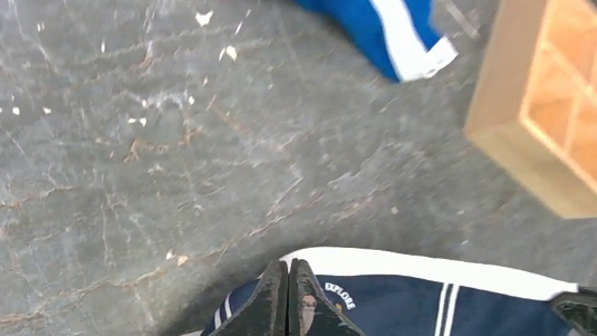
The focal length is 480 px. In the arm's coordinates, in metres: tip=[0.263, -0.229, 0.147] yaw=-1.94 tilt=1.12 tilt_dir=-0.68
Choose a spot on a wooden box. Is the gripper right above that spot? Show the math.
Wooden box: at (561, 78)
Where the gripper would land: (163, 277)
Error right in the picture ~ 0.318 m
Error up in the picture ~ 0.164 m
Picture right, in the arm's axes = (cos(yaw), sin(yaw)) = (cos(-1.94), sin(-1.94)) = (-0.361, -0.933)
Picture up, in the arm's axes = (-sin(yaw), cos(yaw)) = (0.933, -0.361)
Move = error right * picture right + error up * picture up = 0.318 * (-0.361, -0.933) + 0.164 * (0.933, -0.361) = (0.038, -0.356) m
Goal = tip + move = (0.263, -0.229) + (0.038, -0.356) = (0.301, -0.585) m
Length of the move = sqrt(0.038**2 + (-0.356)**2) = 0.358 m
Lined up (within 0.02 m)? 0.358 >= 0.02, so no
